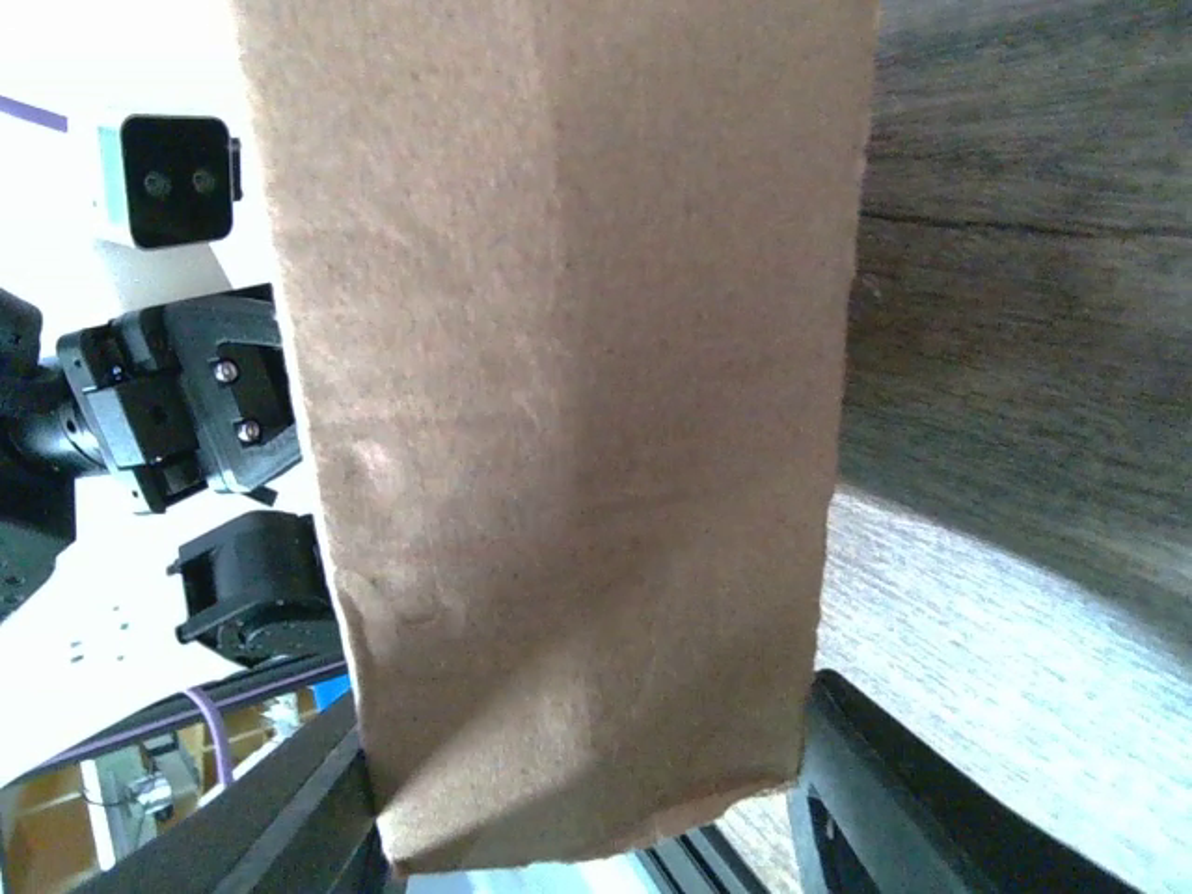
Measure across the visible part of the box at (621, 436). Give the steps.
Real span ≈ 5.0 cm
Edge pixels: (306, 436), (837, 436)
Span in the image = 837 - 306 = 531 px
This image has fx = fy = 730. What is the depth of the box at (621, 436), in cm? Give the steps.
Distance = focal length × real span / span in the image = 730 × 5.0 / 531 = 6.9 cm
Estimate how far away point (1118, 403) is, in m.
0.09
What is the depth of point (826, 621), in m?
0.15
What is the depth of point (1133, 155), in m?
0.08
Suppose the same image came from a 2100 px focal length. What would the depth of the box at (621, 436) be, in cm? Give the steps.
Distance = focal length × real span / span in the image = 2100 × 5.0 / 531 = 19.8 cm
